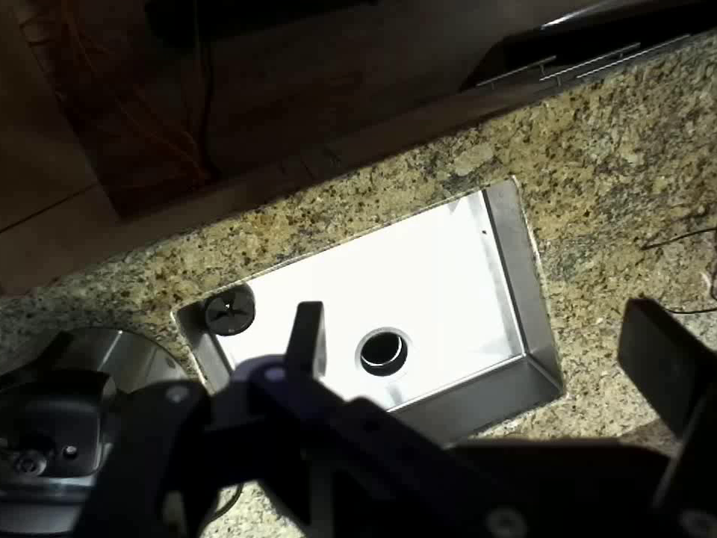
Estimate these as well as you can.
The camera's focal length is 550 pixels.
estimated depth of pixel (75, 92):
1362 mm.
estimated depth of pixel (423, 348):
1021 mm.
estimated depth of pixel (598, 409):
920 mm.
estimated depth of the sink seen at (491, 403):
957 mm.
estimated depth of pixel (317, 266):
935 mm.
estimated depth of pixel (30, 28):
1307 mm.
